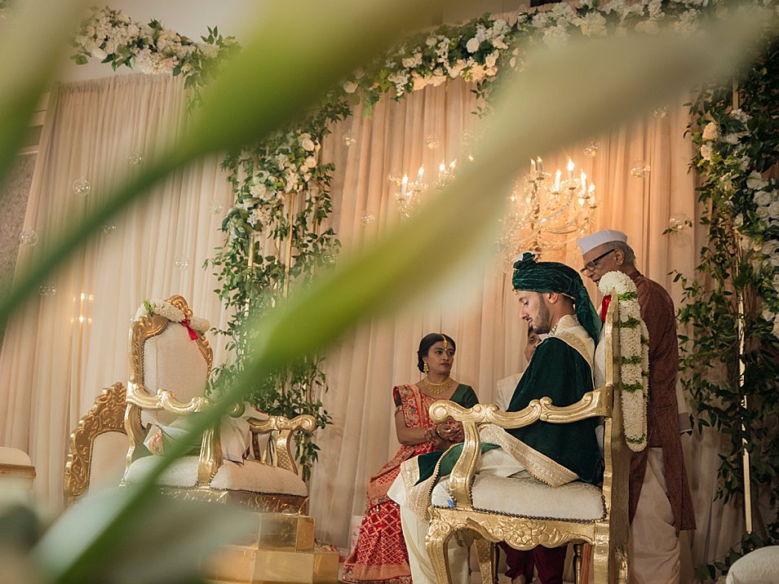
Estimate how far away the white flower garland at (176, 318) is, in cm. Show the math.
Endpoints: (137, 310), (209, 322)
Real size ≈ 36.9 cm
Size in the image = √((209 − 137)² + (322 − 310)²) = 73 px
Focal length ≈ 880 px
Distance from the camera = focal length × real size / size in the image = 880 × 36.9 / 73 = 444.8 cm
